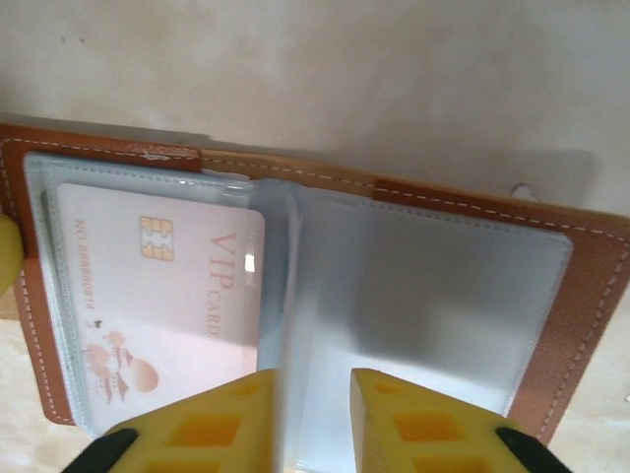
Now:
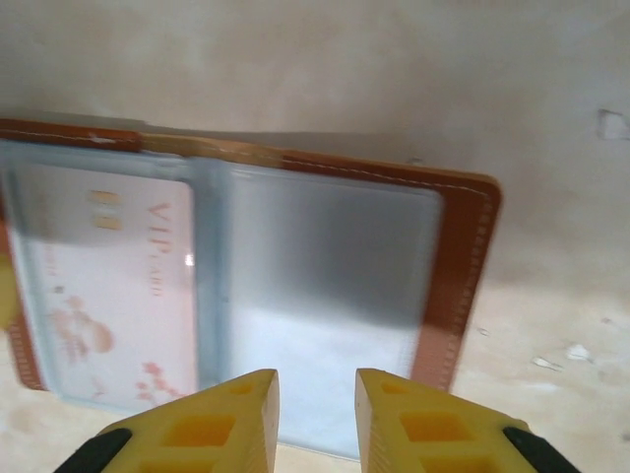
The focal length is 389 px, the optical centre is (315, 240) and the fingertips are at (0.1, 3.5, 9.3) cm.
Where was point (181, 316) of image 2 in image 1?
[242, 356]
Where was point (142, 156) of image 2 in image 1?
[203, 177]
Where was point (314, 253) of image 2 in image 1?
[405, 294]
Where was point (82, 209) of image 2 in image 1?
[128, 237]
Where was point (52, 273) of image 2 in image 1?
[90, 306]
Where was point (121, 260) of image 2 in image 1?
[173, 295]
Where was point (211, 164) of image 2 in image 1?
[287, 189]
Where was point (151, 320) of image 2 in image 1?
[204, 360]
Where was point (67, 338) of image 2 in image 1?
[104, 375]
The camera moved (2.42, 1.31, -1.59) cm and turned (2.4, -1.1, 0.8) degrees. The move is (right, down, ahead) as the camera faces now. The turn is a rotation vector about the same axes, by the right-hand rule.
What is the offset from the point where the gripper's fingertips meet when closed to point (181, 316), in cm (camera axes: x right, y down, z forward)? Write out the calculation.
In image 1: (242, 356)
Lens distortion: small
With the camera's turn undone = (242, 356) rotated by (-2.4, 1.1, -0.8) degrees = (251, 375)
Parallax in x = 251 - 181 = 70 px
Pixels from centre = 251 - 315 = -64 px
Depth = (focal length × move right - pixels from centre × move ahead) / parallax = (389 × 2.42 - (-64) × (-1.59)) / 70 = (941.38 - 101.76) / 70 = 839.62 / 70 = 12.0 cm
Right of the camera = (x - centre x) × depth / focal length = (181 - 315) × 12.0 / 389 = -4.1 cm
Down from the camera = (y - centre y) × depth / focal length = (316 - 240) × 12.0 / 389 = 2.3 cm
Offset = (right, down, depth) - fingertips = (-4.1, 2.3, 12.0) - (0.1, 3.5, 9.3) = (-4.2, -1.2, 2.7) cm
Would closing now pinch that exact spot? no
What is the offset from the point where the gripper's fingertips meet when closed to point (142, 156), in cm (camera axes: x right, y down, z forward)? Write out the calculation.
In image 1: (203, 177)
Lens distortion: small
With the camera's turn undone = (203, 177) rotated by (-2.4, 1.1, -0.8) degrees = (211, 195)
Parallax in x = 211 - 142 = 69 px
Pixels from centre = 211 - 315 = -104 px
Depth = (focal length × move right - pixels from centre × move ahead) / parallax = (389 × 2.42 - (-104) × (-1.59)) / 69 = (941.38 - 165.36) / 69 = 776.02 / 69 = 11.2 cm
Right of the camera = (x - centre x) × depth / focal length = (142 - 315) × 11.2 / 389 = -5.0 cm
Down from the camera = (y - centre y) × depth / focal length = (156 - 240) × 11.2 / 389 = -2.4 cm
Offset = (right, down, depth) - fingertips = (-5.0, -2.4, 11.2) - (0.1, 3.5, 9.3) = (-5.1, -5.9, 1.9) cm
Would closing now pinch that exact spot? no
